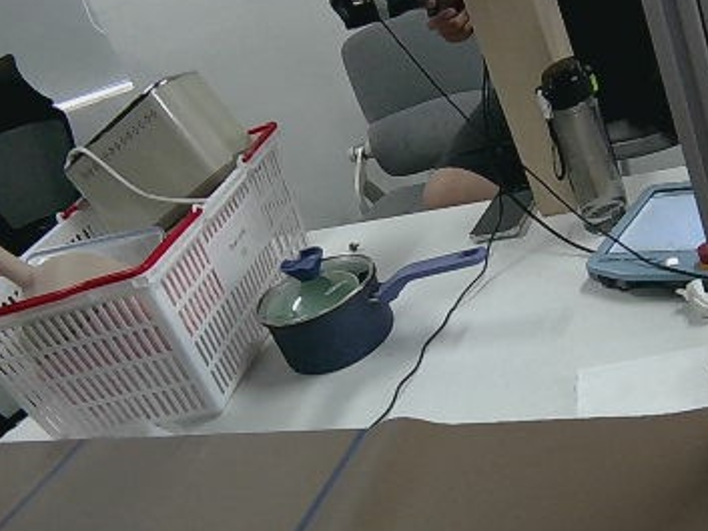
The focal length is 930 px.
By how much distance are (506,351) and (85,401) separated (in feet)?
1.84

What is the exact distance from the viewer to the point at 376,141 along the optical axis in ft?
8.68

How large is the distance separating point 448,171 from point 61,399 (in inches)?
28.50

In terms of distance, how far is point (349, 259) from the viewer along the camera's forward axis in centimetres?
128.6

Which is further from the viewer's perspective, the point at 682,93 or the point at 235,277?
the point at 235,277

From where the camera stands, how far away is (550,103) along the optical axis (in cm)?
117.9

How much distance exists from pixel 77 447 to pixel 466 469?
53.3 cm

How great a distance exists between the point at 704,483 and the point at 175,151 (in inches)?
38.15

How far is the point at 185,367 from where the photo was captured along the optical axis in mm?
1194

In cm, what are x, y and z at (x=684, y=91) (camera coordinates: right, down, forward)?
(19.4, -10.3, 53.3)

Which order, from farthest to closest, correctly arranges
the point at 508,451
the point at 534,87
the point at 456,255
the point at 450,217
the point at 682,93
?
the point at 450,217 → the point at 534,87 → the point at 456,255 → the point at 508,451 → the point at 682,93

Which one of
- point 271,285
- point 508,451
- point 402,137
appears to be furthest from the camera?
point 402,137

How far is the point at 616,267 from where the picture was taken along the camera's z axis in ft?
3.57

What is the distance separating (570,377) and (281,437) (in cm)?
31.4

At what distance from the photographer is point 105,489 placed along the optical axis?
0.99m

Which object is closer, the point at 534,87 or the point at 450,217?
the point at 534,87

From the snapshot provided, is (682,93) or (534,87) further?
(534,87)

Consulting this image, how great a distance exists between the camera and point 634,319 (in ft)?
3.37

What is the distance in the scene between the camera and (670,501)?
24.66 inches

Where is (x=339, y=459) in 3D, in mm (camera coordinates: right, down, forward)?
(-13, 178, 849)

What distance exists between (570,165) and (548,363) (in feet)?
1.05

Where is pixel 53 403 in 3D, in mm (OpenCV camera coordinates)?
(-392, 183, 1266)

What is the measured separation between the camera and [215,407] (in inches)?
48.31
